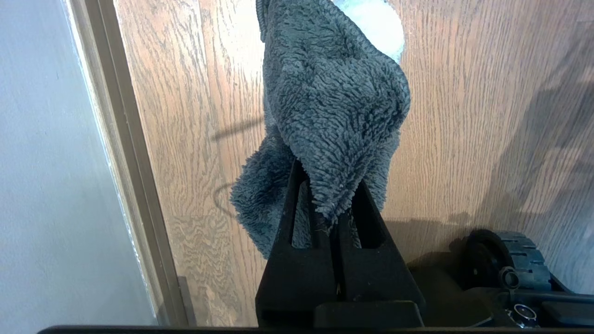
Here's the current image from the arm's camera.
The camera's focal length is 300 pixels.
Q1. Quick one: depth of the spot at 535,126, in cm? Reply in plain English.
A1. The spot at 535,126 has a depth from the camera of 46.4 centimetres.

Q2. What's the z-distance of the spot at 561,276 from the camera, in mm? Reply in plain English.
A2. Seen from the camera, the spot at 561,276 lies at a depth of 578 millimetres.

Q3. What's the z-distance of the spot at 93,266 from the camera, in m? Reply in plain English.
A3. Relative to the camera, the spot at 93,266 sits at a depth of 0.404 metres.

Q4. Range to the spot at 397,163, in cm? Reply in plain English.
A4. The estimated depth of the spot at 397,163 from the camera is 50.0 centimetres.

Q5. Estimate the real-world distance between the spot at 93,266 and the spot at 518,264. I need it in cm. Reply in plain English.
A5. The distance from the spot at 93,266 to the spot at 518,264 is 59.3 centimetres.

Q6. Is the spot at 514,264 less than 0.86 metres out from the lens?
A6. Yes.

